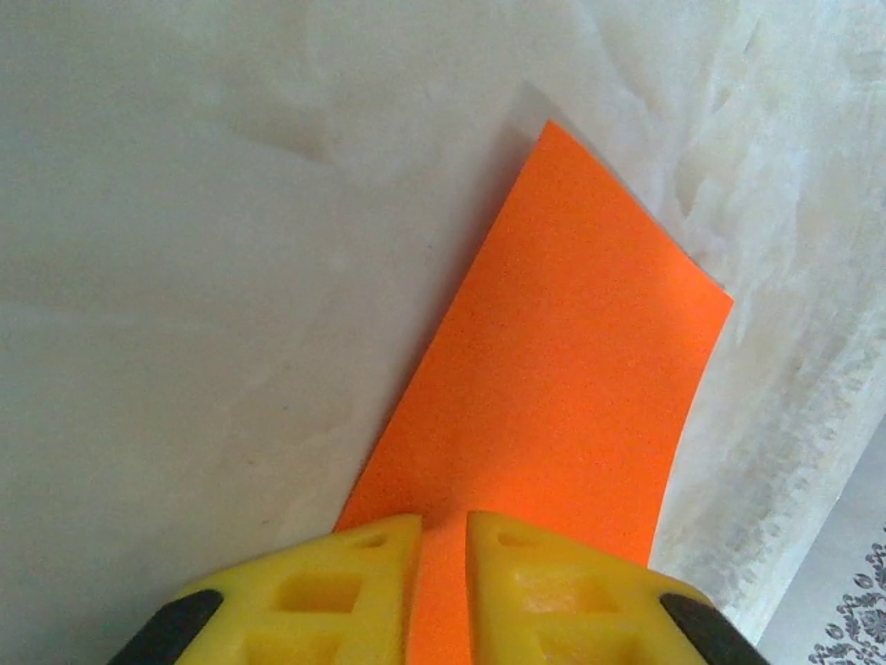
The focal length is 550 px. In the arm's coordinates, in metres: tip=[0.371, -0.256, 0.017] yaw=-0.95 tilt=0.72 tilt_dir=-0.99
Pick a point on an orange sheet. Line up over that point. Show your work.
Orange sheet: at (540, 414)
Going straight down, the gripper lands at: (436, 534)
Offset right in the picture ~ 0.025 m
Offset up in the picture ~ 0.014 m
Picture right, in the arm's axes = (cos(yaw), sin(yaw)) = (cos(-0.95), sin(-0.95)) = (0.582, -0.813)
Picture up, in the arm's axes = (-sin(yaw), cos(yaw)) = (0.813, 0.582)
Move = offset right * picture right + offset up * picture up = 0.025 * (0.582, -0.813) + 0.014 * (0.813, 0.582) = (0.026, -0.012) m
Target = tip + move = (0.371, -0.256) + (0.026, -0.012) = (0.397, -0.268) m
Length of the move = sqrt(0.026**2 + (-0.012)**2) = 0.029 m
Already lined up (within 0.02 m)? 0.029 >= 0.02, so no
